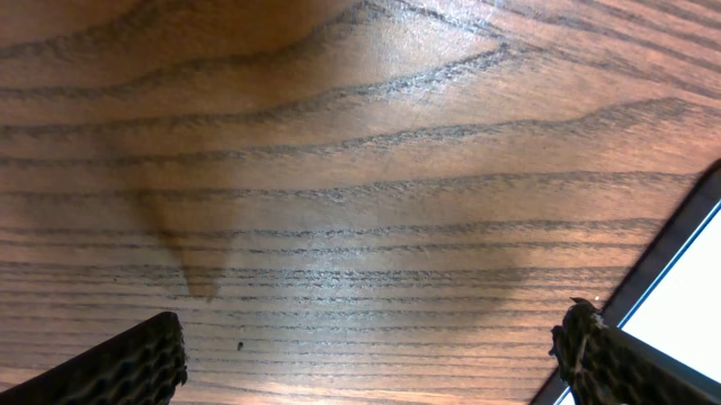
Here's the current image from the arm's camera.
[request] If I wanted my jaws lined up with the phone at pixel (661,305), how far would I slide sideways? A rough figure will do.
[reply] Best guess: 0.10 m right.
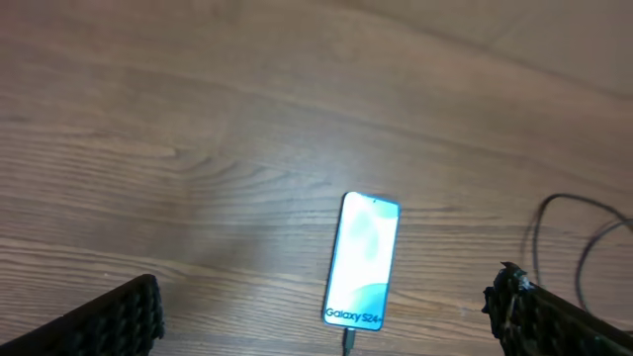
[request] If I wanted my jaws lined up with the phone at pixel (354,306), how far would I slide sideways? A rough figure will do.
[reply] Best guess: 0.04 m right.
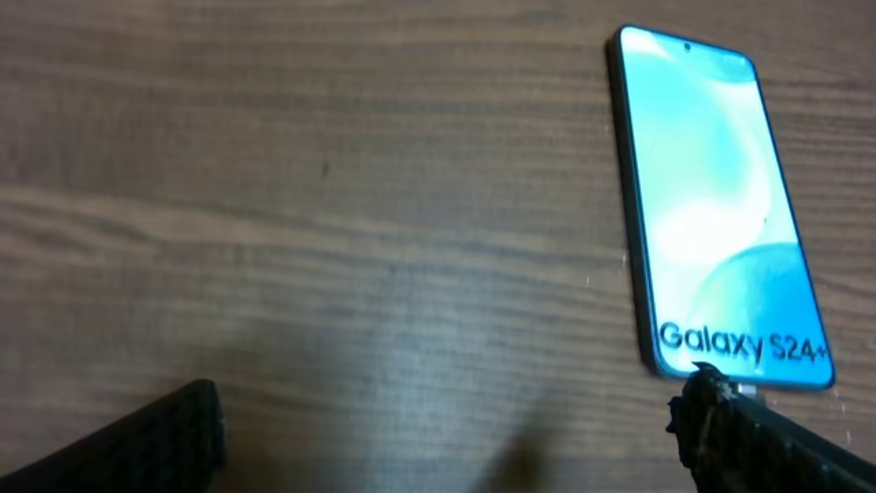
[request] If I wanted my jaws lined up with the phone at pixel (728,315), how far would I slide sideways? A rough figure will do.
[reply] Best guess: 0.11 m right.
